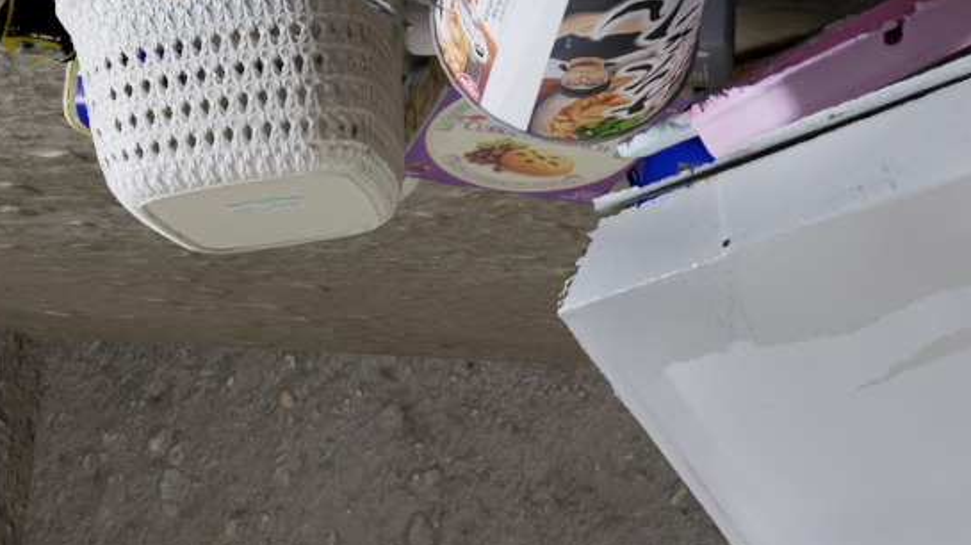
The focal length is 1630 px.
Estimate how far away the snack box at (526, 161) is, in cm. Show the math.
Endpoints: (409, 131), (632, 162)
Real size ≈ 13.9 cm
Size in the image = √((632 − 409)² + (162 − 131)²) = 225 px
Depth = focal length × real size / size in the image = 1630 × 13.9 / 225 = 100.7 cm
